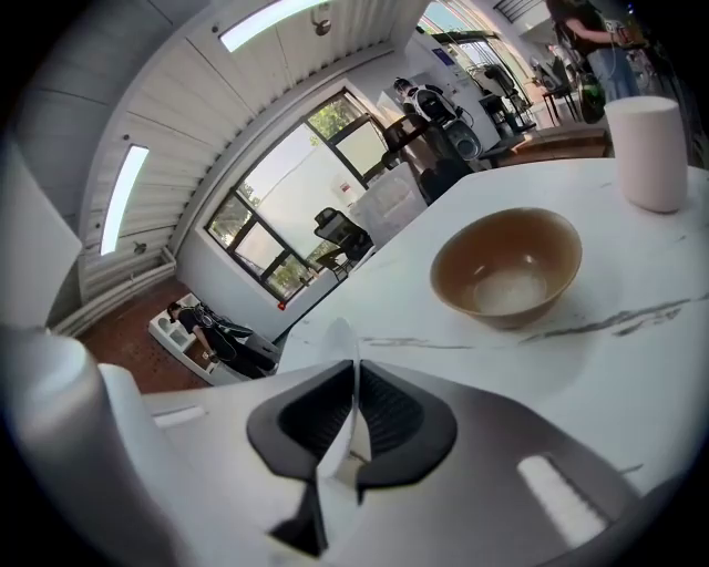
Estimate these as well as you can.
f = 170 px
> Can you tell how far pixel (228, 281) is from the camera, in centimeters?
253.3 centimeters.
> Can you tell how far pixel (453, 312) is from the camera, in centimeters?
15.2 centimeters.
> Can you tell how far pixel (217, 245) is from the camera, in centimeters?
246.7 centimeters.
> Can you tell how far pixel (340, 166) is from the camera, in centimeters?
242.1 centimeters.
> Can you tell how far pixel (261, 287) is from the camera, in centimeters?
284.3 centimeters.
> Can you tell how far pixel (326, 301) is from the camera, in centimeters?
43.4 centimeters.
